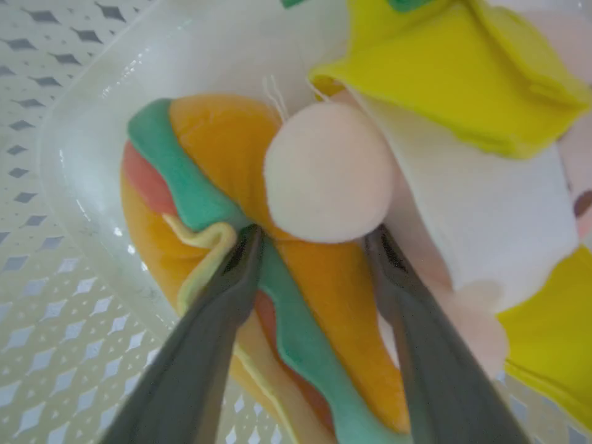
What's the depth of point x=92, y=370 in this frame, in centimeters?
15.5 cm
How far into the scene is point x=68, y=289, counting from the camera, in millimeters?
160 mm
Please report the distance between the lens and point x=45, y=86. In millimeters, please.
135 mm
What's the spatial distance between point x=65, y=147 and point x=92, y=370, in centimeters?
11.3 cm
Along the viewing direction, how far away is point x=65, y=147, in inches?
6.2 in
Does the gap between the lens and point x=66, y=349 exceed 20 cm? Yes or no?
no
